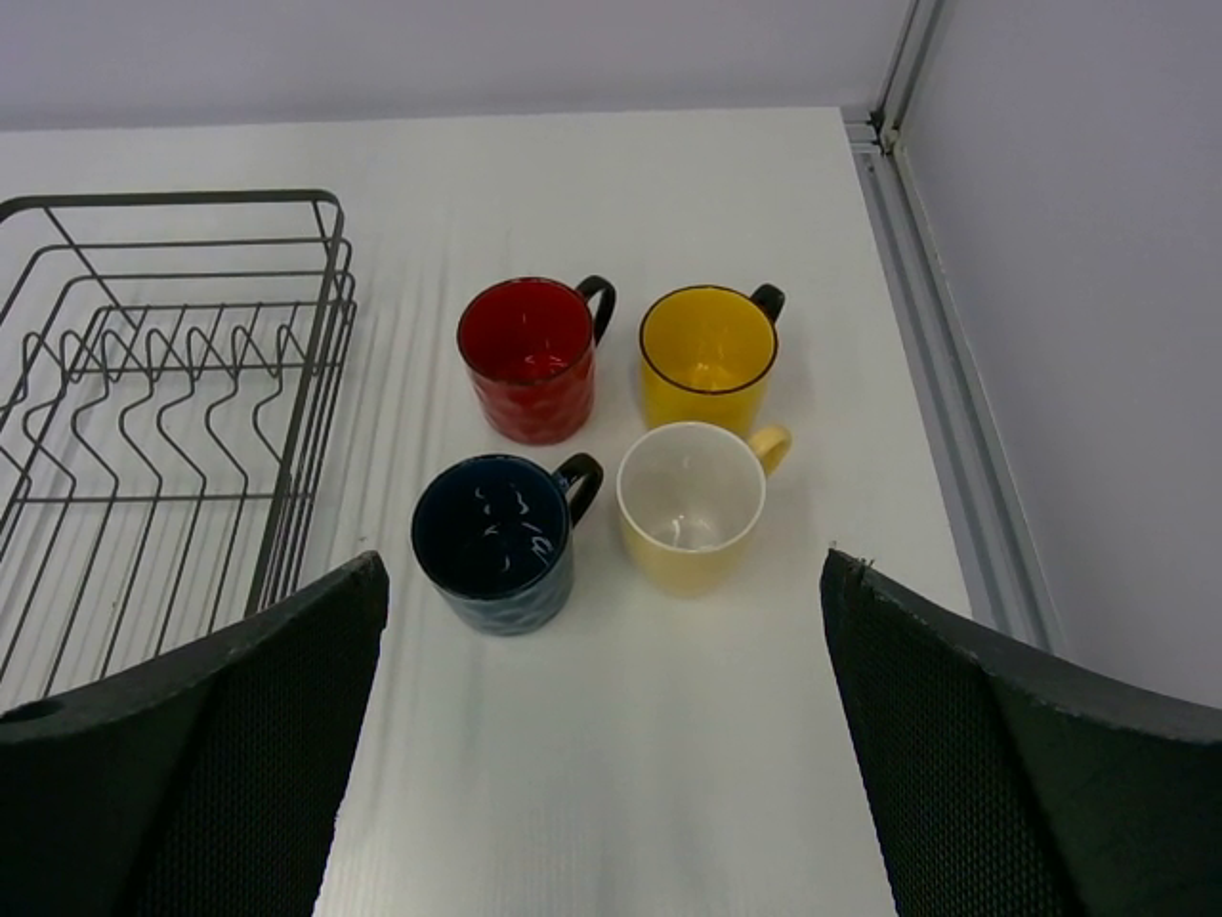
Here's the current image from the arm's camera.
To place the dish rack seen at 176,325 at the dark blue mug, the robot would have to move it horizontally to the right in the image.
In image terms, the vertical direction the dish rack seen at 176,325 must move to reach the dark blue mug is down.
